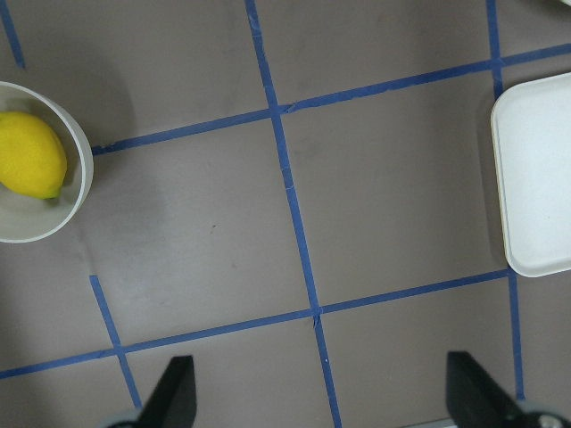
Q1. Quick check: fingertips to the yellow lemon, along the approach axis, how far? I need it in inches. No need to be exact. Number only.
A1. 10

Q2. Lateral offset direction of the yellow lemon relative to the TCP: left or right?
A2. left

Q3. Please report the up or down distance, in the wrist camera image, between the gripper's pointing line and the yellow lemon. I need it in inches. No need to be exact. Number only. Use signs: + is up.
A3. 3

